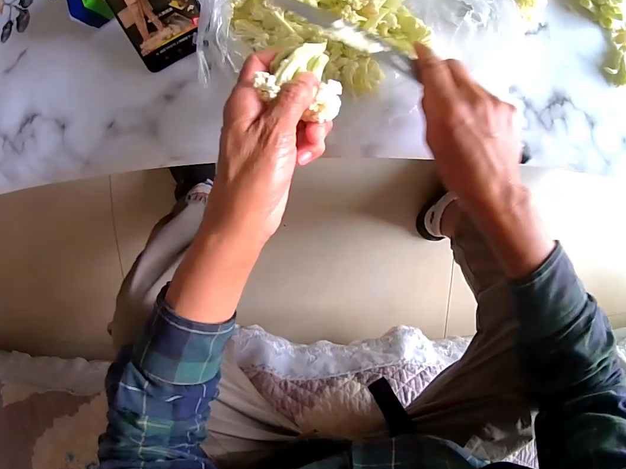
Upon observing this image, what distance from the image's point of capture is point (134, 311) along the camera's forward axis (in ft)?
1.053

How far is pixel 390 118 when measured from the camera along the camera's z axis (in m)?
0.318

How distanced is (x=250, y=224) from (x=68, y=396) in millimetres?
678

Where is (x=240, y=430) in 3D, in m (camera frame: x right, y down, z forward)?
(-0.086, 0.221, 0.367)

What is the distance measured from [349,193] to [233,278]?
58.7cm

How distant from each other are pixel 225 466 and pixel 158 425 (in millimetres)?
177

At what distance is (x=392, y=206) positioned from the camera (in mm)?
804

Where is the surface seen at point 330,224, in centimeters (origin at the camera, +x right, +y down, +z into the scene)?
(4.0, -2.4, 83.2)

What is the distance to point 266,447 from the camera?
1.328ft

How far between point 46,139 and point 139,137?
0.124m

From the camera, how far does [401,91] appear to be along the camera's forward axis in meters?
0.306

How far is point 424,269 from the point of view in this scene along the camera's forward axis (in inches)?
33.00

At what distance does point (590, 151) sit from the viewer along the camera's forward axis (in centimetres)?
33.3

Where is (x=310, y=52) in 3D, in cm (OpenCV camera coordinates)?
(-0.3, -12.2, 22.2)

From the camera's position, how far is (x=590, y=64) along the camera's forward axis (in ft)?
1.010

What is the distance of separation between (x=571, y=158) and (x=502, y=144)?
0.176m

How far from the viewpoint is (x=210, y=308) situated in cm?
23.6

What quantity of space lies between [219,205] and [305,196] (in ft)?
2.020
